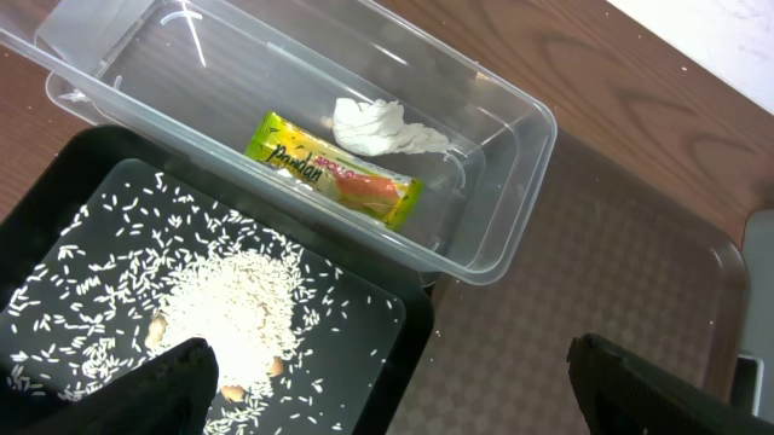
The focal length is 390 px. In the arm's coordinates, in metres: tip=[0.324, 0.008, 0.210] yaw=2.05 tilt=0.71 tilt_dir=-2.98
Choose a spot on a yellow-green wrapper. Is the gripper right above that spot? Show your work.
Yellow-green wrapper: at (333, 169)
Where the gripper would land: (315, 319)
Offset right in the image: about 0.007 m
Offset up in the image: about 0.115 m
Image right, in the arm's axes = (cos(yaw), sin(yaw)) = (cos(2.05), sin(2.05)) = (-0.461, 0.887)
Image up, in the arm's axes = (-sin(yaw), cos(yaw)) = (-0.887, -0.461)
Move = offset right * image right + offset up * image up = 0.007 * (-0.461, 0.887) + 0.115 * (-0.887, -0.461) = (-0.105, -0.047) m
New position = tip + move = (0.324, 0.008) + (-0.105, -0.047) = (0.219, -0.039) m
Length of the move = sqrt((-0.105)^2 + (-0.047)^2) = 0.115 m
Lined up (within 0.02 m)? 0.115 >= 0.02, so no
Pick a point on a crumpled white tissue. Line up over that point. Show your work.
Crumpled white tissue: at (381, 127)
Where the gripper would land: (315, 319)
Offset right in the image: about 0.039 m
Offset up in the image: about 0.145 m
Image right, in the arm's axes = (cos(yaw), sin(yaw)) = (cos(2.05), sin(2.05)) = (-0.461, 0.887)
Image up, in the arm's axes = (-sin(yaw), cos(yaw)) = (-0.887, -0.461)
Move = offset right * image right + offset up * image up = 0.039 * (-0.461, 0.887) + 0.145 * (-0.887, -0.461) = (-0.147, -0.032) m
New position = tip + move = (0.324, 0.008) + (-0.147, -0.032) = (0.177, -0.024) m
Length of the move = sqrt((-0.147)^2 + (-0.032)^2) = 0.150 m
Lined up already (within 0.02 m)? 0.150 >= 0.02, so no
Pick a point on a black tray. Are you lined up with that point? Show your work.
Black tray: at (405, 332)
Where the gripper would land: (315, 319)
Offset right in the image: about 0.071 m
Offset up in the image: about -0.010 m
Image right, in the arm's axes = (cos(yaw), sin(yaw)) = (cos(2.05), sin(2.05)) = (-0.461, 0.887)
Image up, in the arm's axes = (-sin(yaw), cos(yaw)) = (-0.887, -0.461)
Move = offset right * image right + offset up * image up = 0.071 * (-0.461, 0.887) + (-0.010) * (-0.887, -0.461) = (-0.024, 0.068) m
New position = tip + move = (0.324, 0.008) + (-0.024, 0.068) = (0.300, 0.076) m
Length of the move = sqrt((-0.024)^2 + 0.068^2) = 0.072 m
Lined up (within 0.02 m)? 0.072 >= 0.02, so no
